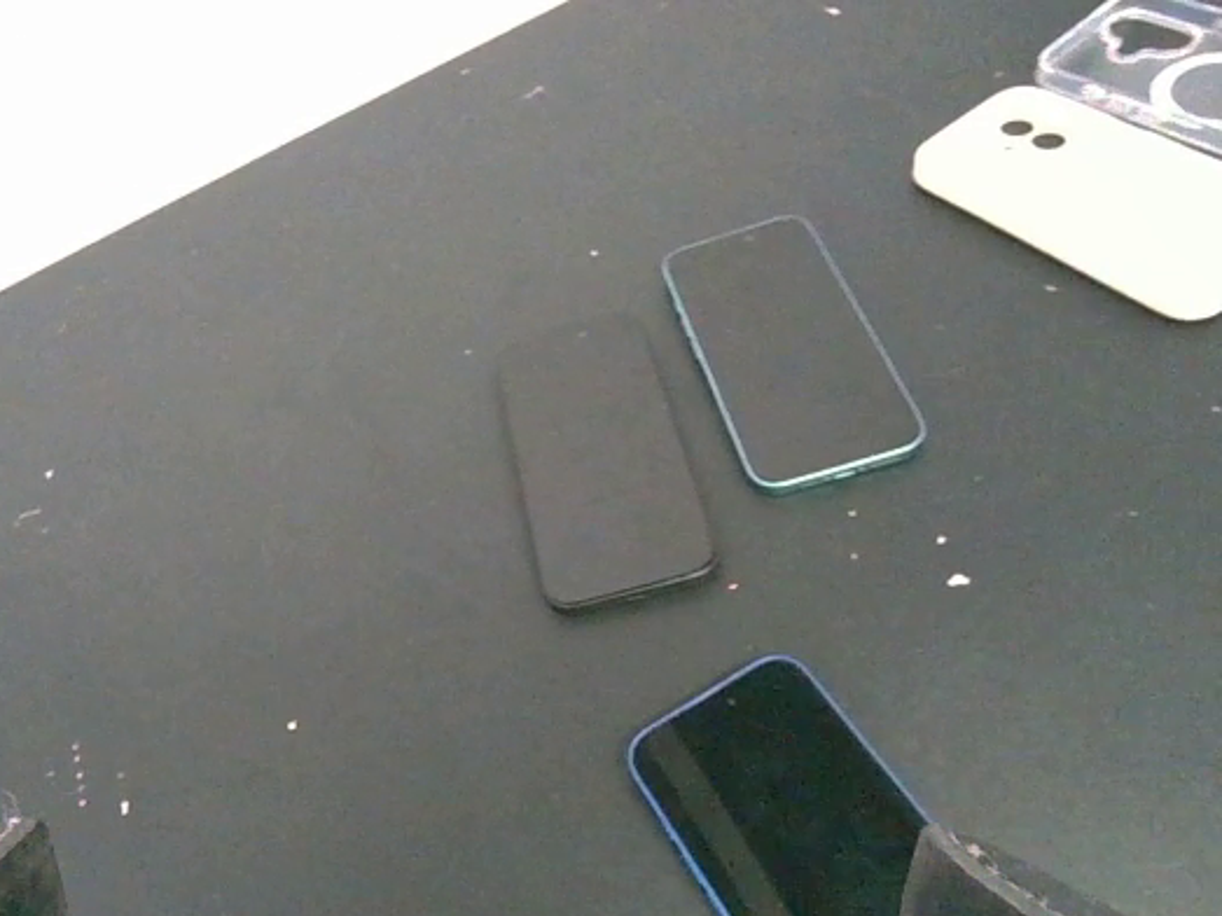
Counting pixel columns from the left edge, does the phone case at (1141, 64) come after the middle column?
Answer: yes
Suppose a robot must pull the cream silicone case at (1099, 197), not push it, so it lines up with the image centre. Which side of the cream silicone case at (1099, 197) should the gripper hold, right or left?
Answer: left
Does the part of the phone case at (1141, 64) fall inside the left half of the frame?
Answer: no
